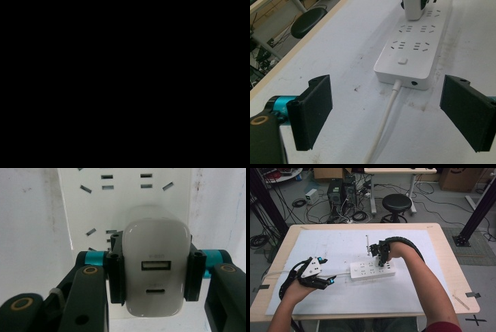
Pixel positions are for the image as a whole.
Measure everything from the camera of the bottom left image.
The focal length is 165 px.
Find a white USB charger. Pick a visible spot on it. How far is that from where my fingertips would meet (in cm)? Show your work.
Where the fingertips would meet: at (149, 262), depth ≈ 11.2 cm
White USB charger: at (154, 272), depth ≈ 8.8 cm
Ahead = object depth - fingertip depth = 8.8 - 11.2 = -2.4 cm
Right of the fingertips ≈ 0.1 cm
Down from the fingertips ≈ 0.4 cm
Distance = sqrt(ahead^2 + right^2 + down^2) = sqrt((-2.4)^2 + 0.1^2 + 0.4^2) = 2.4 cm
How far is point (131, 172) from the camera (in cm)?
10.4
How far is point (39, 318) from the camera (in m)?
0.055
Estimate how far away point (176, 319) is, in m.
0.180
